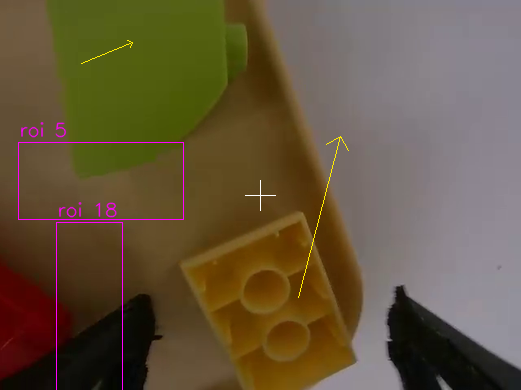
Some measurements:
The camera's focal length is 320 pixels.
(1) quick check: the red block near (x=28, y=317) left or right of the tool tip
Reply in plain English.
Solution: The lateral correction needed for the red block near (x=28, y=317) is to the left.
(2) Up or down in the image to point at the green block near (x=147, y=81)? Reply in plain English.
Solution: From the wrist cam's viewpoint, getting the tool on the green block near (x=147, y=81) means going up.
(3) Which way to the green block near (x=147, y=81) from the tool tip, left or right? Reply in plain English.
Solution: To grasp the green block near (x=147, y=81), the jaws have to slide left.
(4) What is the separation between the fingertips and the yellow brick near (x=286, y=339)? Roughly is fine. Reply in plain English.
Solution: Distance from the fingertips to the yellow brick near (x=286, y=339): 1 centimeter.
